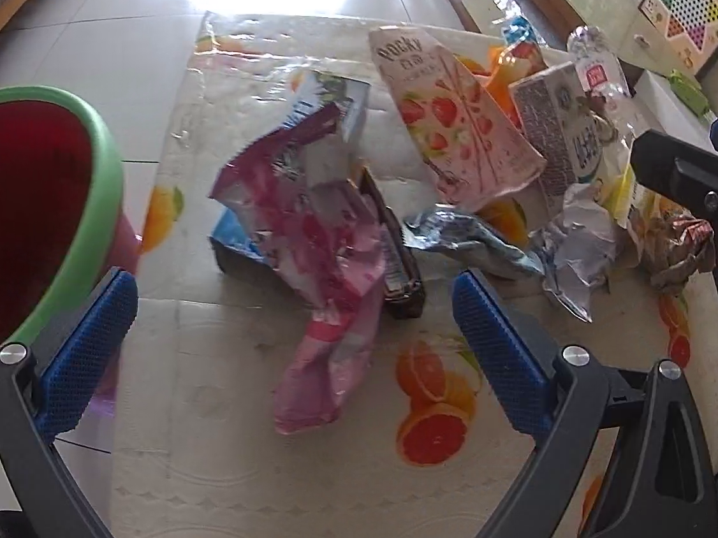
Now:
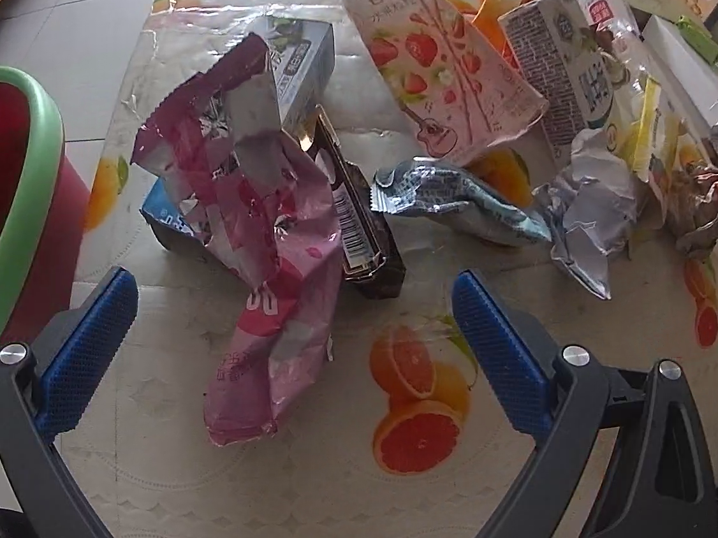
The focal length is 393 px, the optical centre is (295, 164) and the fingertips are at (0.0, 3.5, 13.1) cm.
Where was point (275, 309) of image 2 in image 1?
[338, 320]
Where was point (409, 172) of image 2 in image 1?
[432, 216]
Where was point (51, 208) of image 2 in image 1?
[115, 229]
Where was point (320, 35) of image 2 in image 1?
[361, 94]
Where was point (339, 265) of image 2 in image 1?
[381, 288]
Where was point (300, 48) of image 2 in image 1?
[343, 105]
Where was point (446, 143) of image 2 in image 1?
[461, 193]
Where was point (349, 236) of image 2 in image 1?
[389, 265]
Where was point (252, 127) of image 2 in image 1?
[325, 177]
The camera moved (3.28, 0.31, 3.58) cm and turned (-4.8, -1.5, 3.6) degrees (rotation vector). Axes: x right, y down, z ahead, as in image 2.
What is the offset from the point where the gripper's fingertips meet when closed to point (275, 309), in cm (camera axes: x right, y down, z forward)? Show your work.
Same point in image 1: (338, 320)
Lens distortion: small
Corrected for the turn = (338, 320) rotated by (4.8, 1.5, -3.6) degrees = (356, 280)
Disparity in x = 356 - 275 = 81 px
Pixels from centre = 356 - 295 = 61 px
Depth = (focal length × move right - pixels from centre × move ahead) / disparity = (393 × 3.28 - 61 × 3.58) / 81 = (1289.04 - 218.38) / 81 = 1070.66 / 81 = 13.2 cm
Right of the camera ≈ -0.7 cm
Down from the camera ≈ 5.1 cm
Offset = (right, down, depth) - fingertips = (-0.7, 5.1, 13.2) - (0.0, 3.5, 13.1) = (-0.7, 1.6, 0.1) cm
Between the fingers? maybe
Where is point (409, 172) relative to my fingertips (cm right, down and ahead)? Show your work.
Same point in image 1: (432, 216)
Lens distortion: too large to triangulate
Estimated depth ≈ 18.5 cm
Right of the camera = (x - centre x) × depth / focal length = (409 - 295) × 18.5 / 393 = 5.4 cm
Down from the camera = (y - centre y) × depth / focal length = (172 - 164) × 18.5 / 393 = 0.4 cm
Offset = (right, down, depth) - fingertips = (5.4, 0.4, 18.5) - (0.0, 3.5, 13.1) = (5.4, -3.1, 5.4) cm
Between the fingers? no
